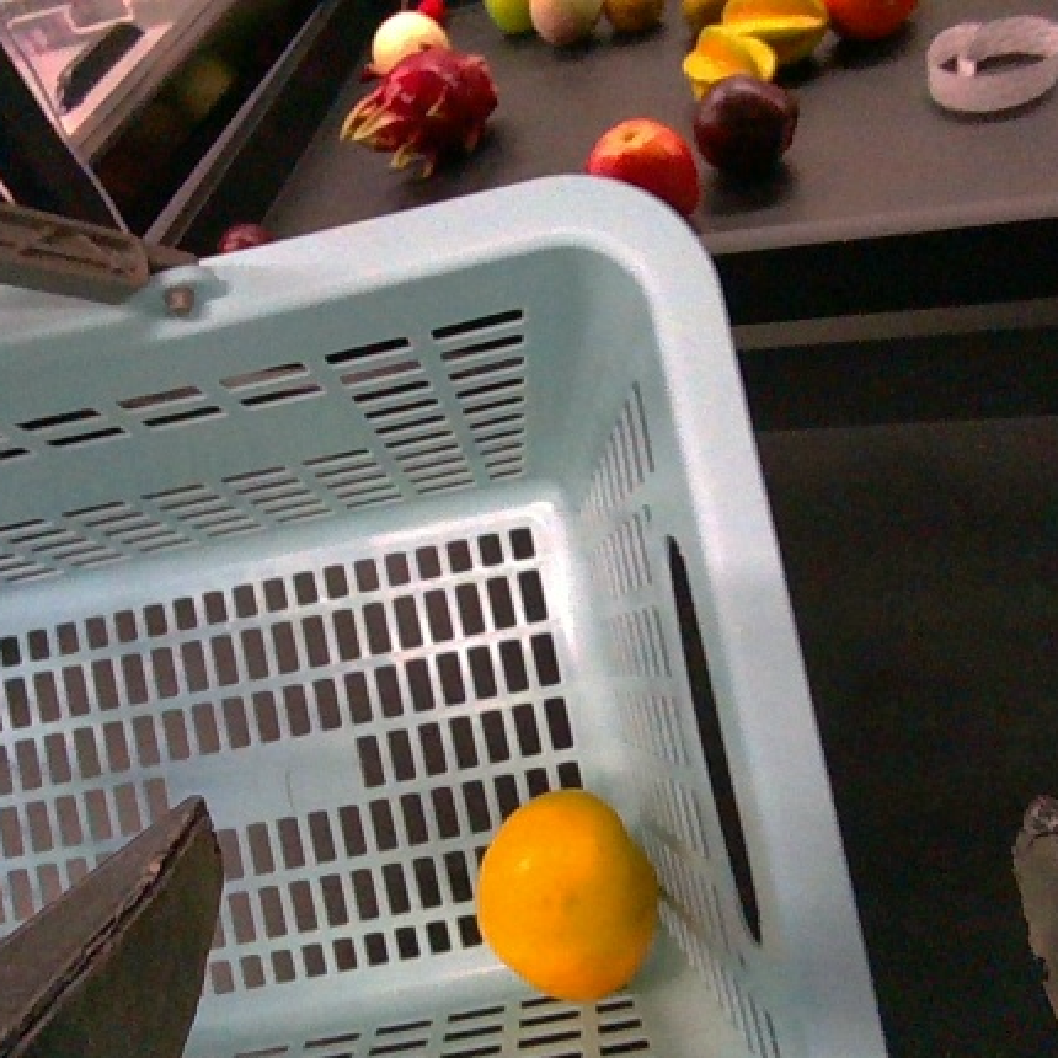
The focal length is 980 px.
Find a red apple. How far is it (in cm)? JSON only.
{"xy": [643, 153], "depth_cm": 75.4}
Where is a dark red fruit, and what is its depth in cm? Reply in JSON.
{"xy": [746, 116], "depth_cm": 78.0}
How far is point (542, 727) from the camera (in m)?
0.415
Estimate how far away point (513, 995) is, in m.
0.389
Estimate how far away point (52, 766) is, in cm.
42.5
